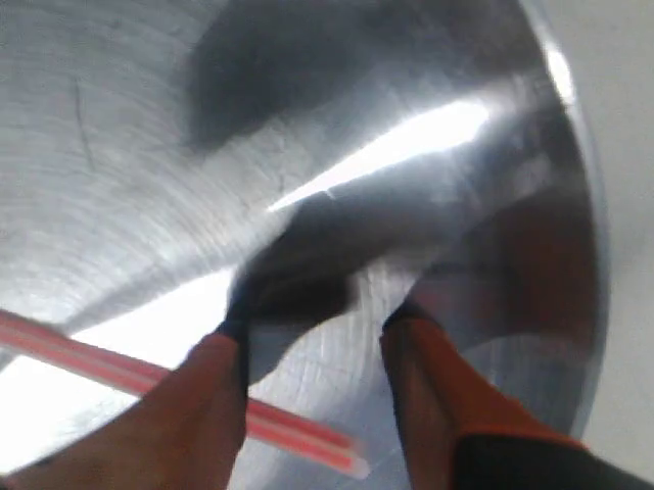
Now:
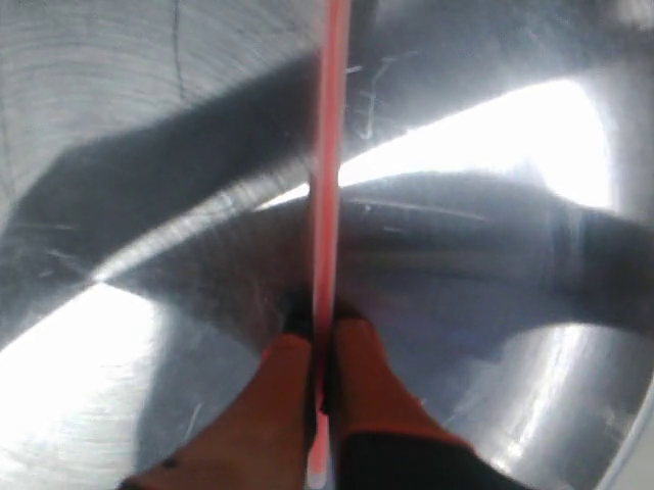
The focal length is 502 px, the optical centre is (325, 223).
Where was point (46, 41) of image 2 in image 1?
out of view
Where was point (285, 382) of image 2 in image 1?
on the gripper
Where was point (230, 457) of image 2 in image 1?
on the gripper
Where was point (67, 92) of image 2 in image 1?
out of view
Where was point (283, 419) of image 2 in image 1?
on the gripper
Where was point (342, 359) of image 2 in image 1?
on the gripper
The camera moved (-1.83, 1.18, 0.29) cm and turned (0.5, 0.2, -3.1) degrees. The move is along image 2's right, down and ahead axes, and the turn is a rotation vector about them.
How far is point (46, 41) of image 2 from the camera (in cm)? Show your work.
Match in image 1: out of view, so can't triangulate
Depth by eye ~ 9.4 cm
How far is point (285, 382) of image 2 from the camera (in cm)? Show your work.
Match in image 1: it moves with the camera, so can't triangulate
Depth by eye ~ 8.6 cm
